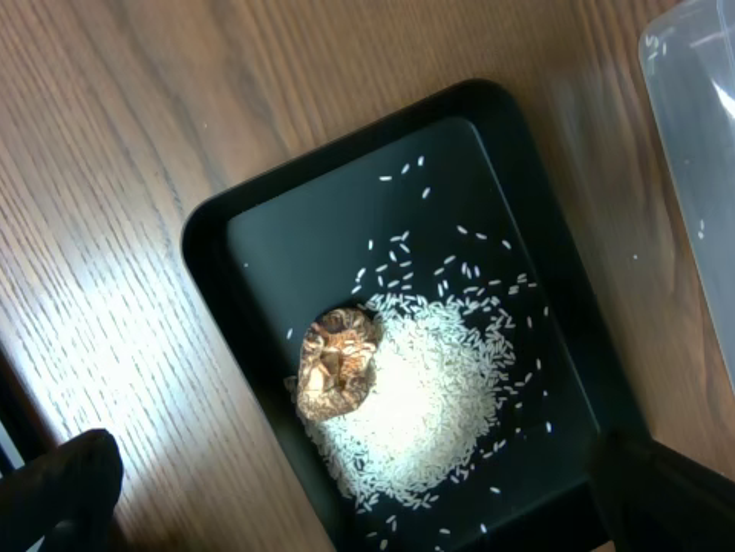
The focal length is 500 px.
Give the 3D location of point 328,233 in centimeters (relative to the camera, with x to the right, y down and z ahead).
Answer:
(-2.3, -2.4, 28.7)

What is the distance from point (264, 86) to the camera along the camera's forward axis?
0.907ft

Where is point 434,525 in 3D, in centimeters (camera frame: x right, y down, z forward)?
(4.2, 15.8, 31.6)

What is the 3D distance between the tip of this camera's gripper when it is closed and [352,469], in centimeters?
22.6

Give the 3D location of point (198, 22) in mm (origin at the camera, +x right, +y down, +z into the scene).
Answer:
(-92, -139, 268)

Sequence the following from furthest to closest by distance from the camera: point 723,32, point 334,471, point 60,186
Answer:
point 334,471, point 60,186, point 723,32

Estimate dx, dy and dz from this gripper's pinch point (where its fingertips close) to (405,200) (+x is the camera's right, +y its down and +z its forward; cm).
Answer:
(2.5, -7.8, 19.6)

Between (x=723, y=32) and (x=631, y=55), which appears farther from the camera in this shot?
(x=631, y=55)

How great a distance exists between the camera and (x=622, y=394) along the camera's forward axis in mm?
295

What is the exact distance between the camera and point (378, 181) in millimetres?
288

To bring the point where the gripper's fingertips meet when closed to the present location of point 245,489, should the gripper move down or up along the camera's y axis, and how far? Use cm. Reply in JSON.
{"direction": "down", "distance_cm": 9.6}

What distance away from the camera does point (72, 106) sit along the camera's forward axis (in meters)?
0.264

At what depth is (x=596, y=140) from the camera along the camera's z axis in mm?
307

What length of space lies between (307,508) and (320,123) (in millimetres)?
232

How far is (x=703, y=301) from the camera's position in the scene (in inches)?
12.93

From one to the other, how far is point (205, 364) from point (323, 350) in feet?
0.236

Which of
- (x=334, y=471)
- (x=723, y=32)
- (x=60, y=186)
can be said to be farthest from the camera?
(x=334, y=471)

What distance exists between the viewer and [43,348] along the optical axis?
0.276 m

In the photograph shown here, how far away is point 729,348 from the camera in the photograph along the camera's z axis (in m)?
0.327

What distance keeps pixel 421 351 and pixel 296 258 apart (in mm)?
94

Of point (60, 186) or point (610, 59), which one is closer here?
point (60, 186)

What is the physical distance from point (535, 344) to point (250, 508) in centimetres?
20.3

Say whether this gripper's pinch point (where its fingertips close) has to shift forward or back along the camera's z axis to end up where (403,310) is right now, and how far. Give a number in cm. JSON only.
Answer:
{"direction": "forward", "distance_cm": 20.2}

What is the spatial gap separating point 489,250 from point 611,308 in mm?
92

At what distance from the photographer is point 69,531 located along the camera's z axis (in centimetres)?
8.0

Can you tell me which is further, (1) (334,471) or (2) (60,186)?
(1) (334,471)

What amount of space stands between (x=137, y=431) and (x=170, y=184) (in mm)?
145
